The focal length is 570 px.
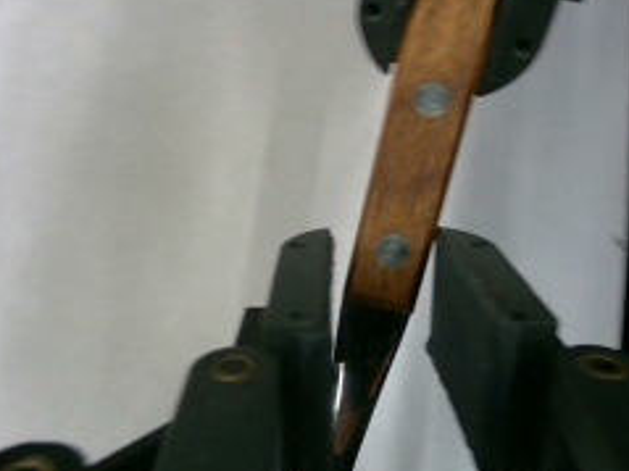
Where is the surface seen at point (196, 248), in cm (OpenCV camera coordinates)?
(-3.6, 0.4, 17.5)

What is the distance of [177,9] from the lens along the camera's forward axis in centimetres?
19.2

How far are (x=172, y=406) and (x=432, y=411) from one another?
0.245 feet

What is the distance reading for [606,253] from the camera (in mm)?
159

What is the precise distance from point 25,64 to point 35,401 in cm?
11.1

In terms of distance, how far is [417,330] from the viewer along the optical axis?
0.533 feet

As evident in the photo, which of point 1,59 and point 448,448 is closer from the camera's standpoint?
point 448,448

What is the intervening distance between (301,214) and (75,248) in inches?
2.82

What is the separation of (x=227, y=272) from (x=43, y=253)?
6.0 centimetres

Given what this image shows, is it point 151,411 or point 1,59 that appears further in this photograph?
point 1,59

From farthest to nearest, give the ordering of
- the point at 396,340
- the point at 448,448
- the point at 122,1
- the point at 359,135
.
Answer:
the point at 122,1 > the point at 359,135 > the point at 448,448 > the point at 396,340

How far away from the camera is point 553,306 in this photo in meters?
0.158

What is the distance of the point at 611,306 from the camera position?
156 mm

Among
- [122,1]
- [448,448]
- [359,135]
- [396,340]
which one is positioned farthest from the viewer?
[122,1]

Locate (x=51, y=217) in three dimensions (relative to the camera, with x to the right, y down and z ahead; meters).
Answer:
(-0.083, -0.006, 0.183)

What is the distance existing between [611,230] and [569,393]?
113 mm

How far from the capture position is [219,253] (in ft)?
0.571

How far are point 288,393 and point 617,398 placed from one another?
1.56 inches

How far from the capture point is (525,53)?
3.73 inches

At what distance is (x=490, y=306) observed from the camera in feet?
0.248

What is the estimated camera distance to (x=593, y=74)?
0.170 meters

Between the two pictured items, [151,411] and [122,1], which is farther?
[122,1]

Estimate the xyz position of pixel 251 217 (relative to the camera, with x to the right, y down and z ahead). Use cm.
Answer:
(-1.9, -0.6, 17.5)
